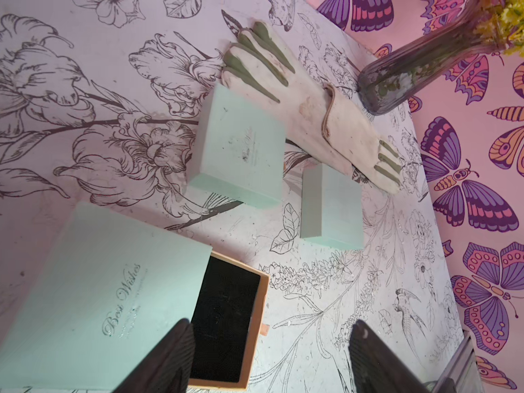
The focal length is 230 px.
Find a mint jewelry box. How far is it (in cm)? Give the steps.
Location: (127, 277)
Opposite edges: (30, 293), (255, 346)
Span in the image = sqrt((255 - 30)^2 + (346 - 293)^2) = 231 px
Actual span ≈ 15.7 cm
Depth = focal length * actual span / span in the image = 230 * 15.7 / 231 = 15.6 cm
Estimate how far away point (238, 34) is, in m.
0.295
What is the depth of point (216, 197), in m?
0.238
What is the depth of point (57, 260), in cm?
13.1
